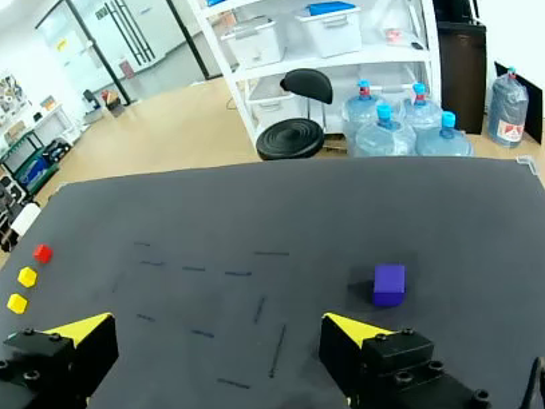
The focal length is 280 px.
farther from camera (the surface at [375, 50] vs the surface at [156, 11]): The surface at [156, 11].
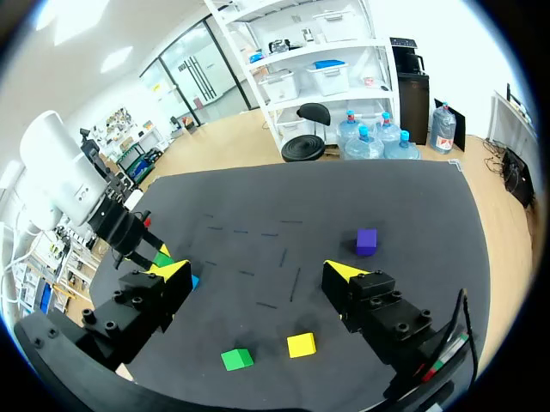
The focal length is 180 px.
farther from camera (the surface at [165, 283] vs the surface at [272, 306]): The surface at [272, 306].
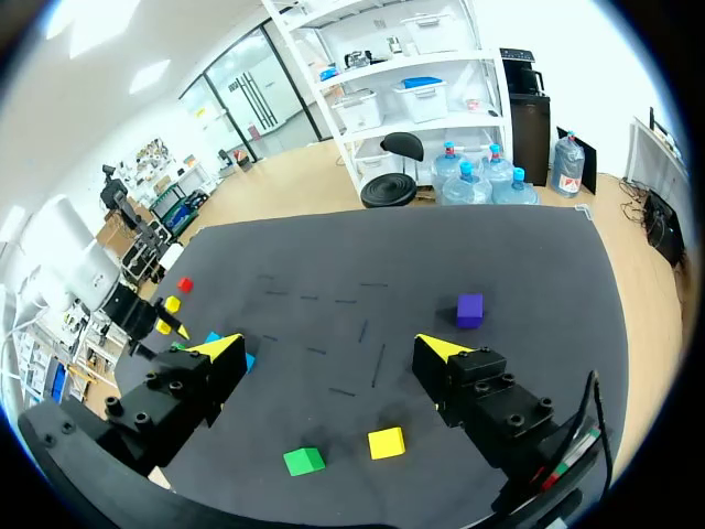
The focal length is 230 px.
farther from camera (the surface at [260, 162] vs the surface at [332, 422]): The surface at [260, 162].
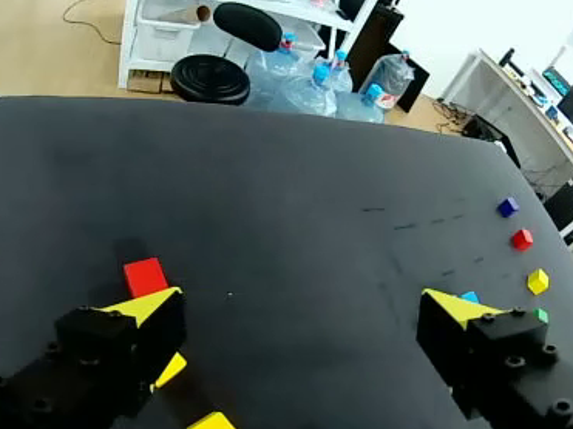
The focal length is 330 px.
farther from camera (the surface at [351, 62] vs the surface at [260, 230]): The surface at [351, 62].
